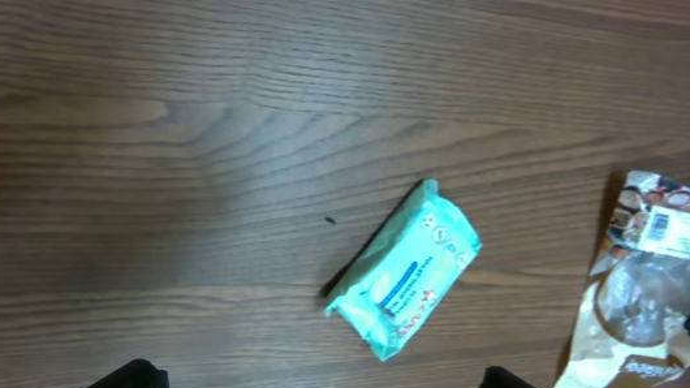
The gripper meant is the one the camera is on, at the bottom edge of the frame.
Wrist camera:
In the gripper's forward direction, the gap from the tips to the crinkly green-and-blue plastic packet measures 18.8 centimeters.
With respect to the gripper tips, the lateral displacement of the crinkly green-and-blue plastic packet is 5.1 centimeters to the right.
